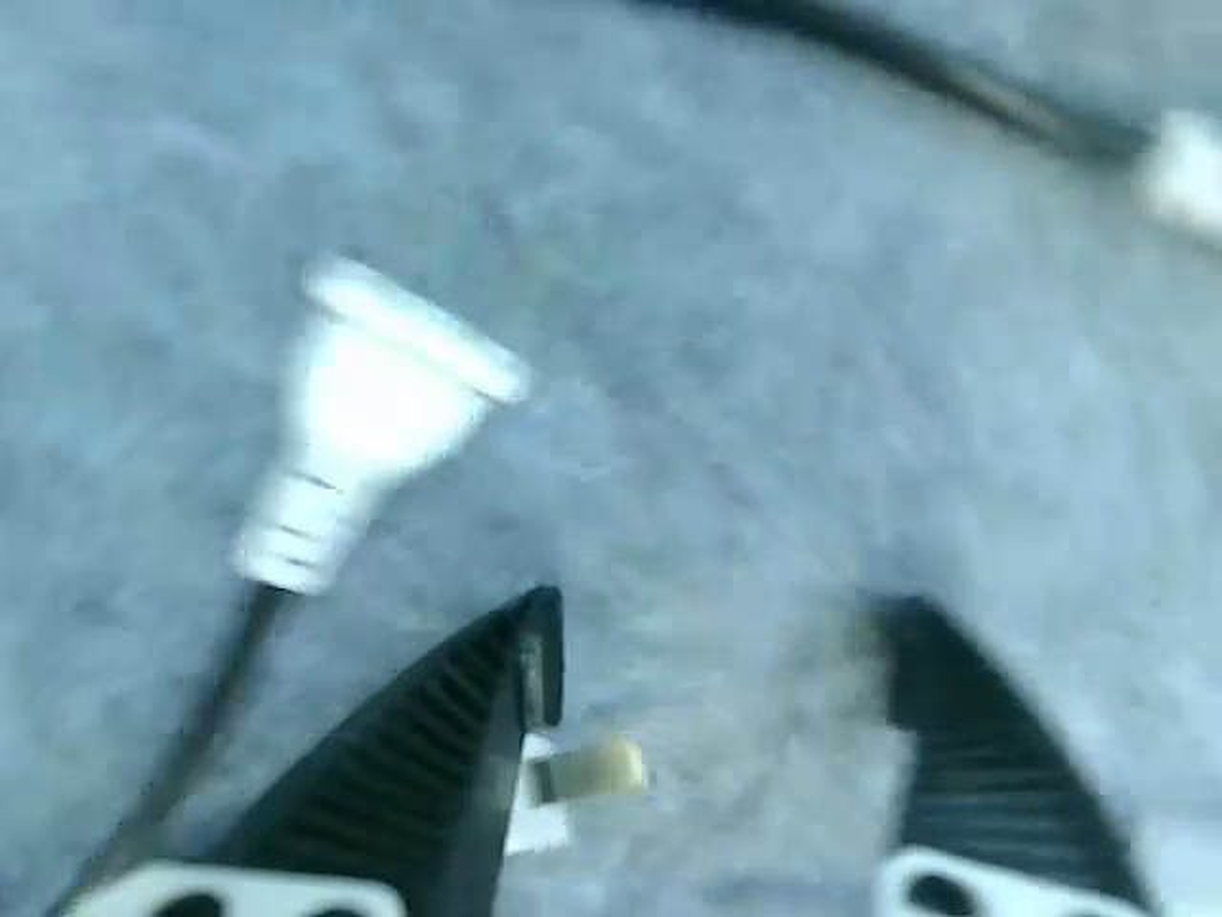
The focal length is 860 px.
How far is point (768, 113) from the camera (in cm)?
10.4
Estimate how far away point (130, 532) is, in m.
0.112
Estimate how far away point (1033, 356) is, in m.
0.117
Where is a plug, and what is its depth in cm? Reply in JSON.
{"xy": [1180, 161], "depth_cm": 10.9}
